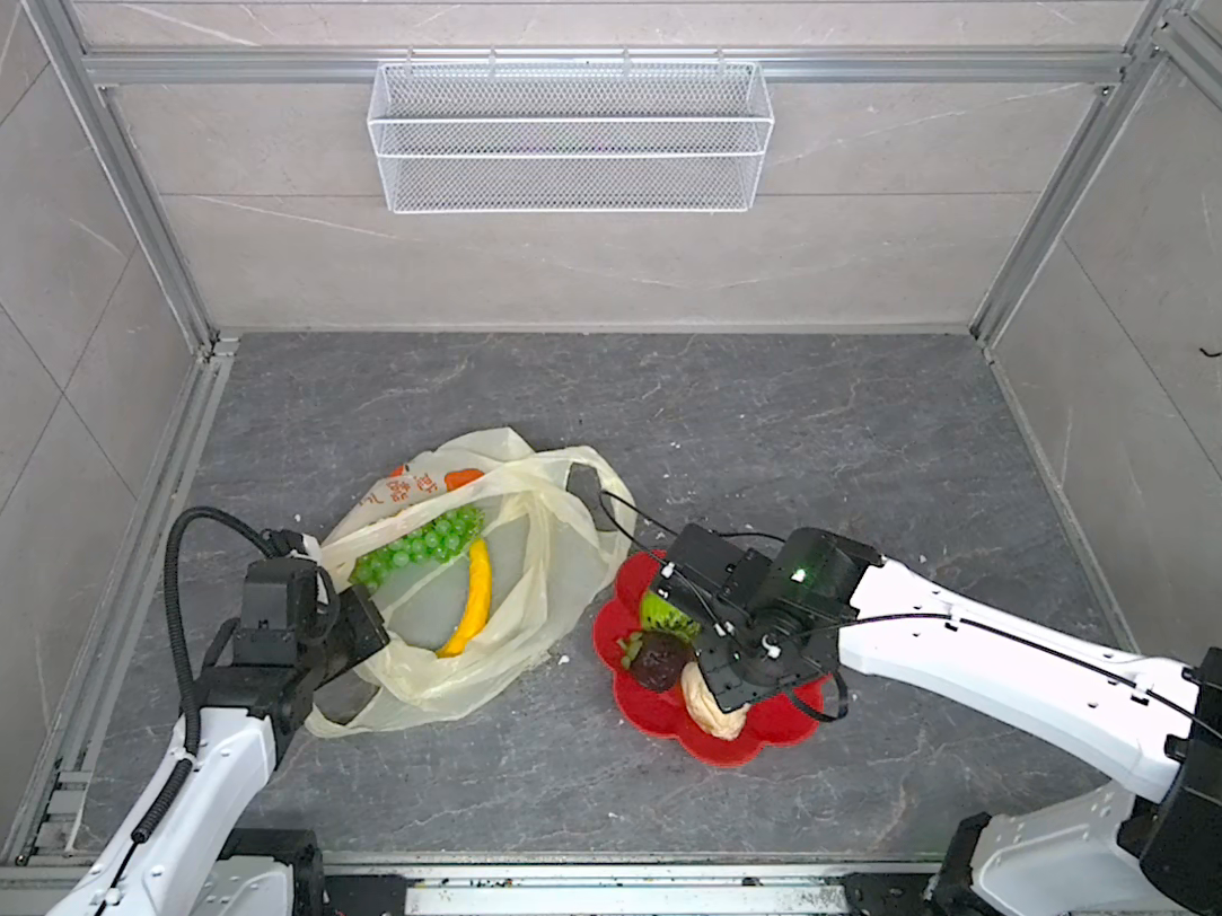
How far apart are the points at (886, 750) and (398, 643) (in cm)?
52.0
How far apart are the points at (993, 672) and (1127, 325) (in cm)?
73.0
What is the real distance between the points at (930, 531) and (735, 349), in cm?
37.1
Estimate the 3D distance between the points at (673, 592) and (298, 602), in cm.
30.8
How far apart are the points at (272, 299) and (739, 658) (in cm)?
88.2
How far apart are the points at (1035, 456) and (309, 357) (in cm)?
104.3
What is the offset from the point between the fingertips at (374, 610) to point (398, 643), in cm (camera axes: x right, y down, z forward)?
2.9, 3.2, -1.1
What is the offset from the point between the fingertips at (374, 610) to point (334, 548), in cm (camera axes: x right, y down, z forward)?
-4.4, -6.5, 0.7
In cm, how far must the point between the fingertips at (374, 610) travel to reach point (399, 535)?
8.5
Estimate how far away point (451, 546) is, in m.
0.961
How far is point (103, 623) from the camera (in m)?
0.995
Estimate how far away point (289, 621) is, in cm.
66.9
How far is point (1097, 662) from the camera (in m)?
0.459
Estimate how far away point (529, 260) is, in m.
1.165
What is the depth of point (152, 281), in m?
1.143
